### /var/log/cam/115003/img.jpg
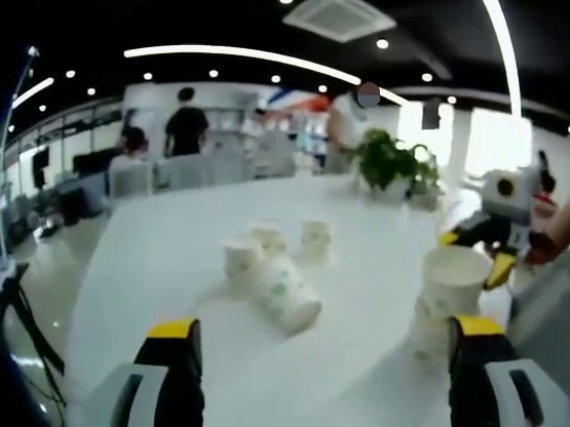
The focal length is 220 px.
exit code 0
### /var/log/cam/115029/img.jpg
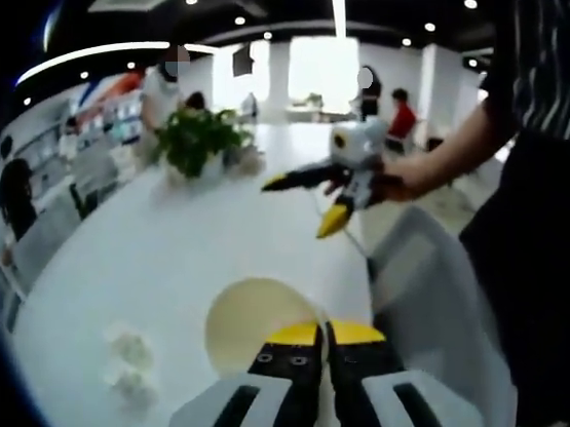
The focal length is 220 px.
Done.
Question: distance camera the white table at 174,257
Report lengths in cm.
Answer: 48.9

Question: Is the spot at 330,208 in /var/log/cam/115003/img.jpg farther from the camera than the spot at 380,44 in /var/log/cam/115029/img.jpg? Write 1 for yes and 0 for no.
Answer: 0

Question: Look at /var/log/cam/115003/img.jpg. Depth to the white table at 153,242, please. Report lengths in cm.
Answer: 46.5

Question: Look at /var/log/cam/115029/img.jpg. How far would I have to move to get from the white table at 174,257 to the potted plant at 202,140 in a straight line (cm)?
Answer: 41.4

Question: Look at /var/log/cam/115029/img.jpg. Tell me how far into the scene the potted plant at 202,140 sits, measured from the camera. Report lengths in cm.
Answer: 69.5

